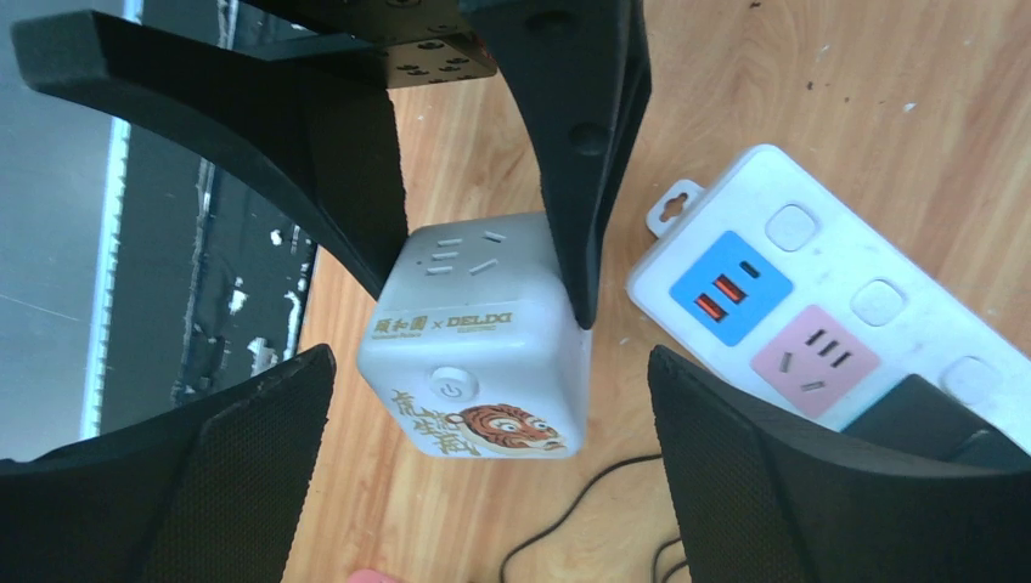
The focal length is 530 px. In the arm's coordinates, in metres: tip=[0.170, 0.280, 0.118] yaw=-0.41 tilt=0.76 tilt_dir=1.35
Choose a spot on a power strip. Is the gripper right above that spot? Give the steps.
Power strip: at (771, 282)
Spot straight below the gripper: (490, 357)
Error right in the image ≈ 0.094 m
Error up in the image ≈ 0.016 m
Image right, in the arm's axes = (cos(yaw), sin(yaw)) = (cos(-0.41), sin(-0.41)) = (0.917, -0.399)
Image up, in the arm's axes = (-sin(yaw), cos(yaw)) = (0.399, 0.917)
Move = error right × image right + error up × image up = 0.094 × (0.917, -0.399) + 0.016 × (0.399, 0.917) = (0.093, -0.023) m
New position = tip + move = (0.170, 0.280) + (0.093, -0.023) = (0.263, 0.257) m
Length of the move = √(0.093² + (-0.023)²) = 0.096 m
Lined up (within 0.02 m)? 0.096 ≥ 0.02, so no
